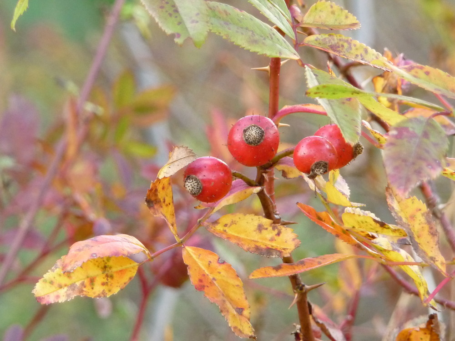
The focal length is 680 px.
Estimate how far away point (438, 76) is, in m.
0.158
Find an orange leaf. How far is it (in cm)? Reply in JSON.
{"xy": [299, 266], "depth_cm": 16.1}
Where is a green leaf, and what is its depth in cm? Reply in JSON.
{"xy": [359, 92], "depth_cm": 14.6}
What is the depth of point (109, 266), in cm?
16.6
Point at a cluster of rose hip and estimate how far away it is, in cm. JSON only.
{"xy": [261, 150], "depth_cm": 16.6}
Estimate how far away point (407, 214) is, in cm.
16.9
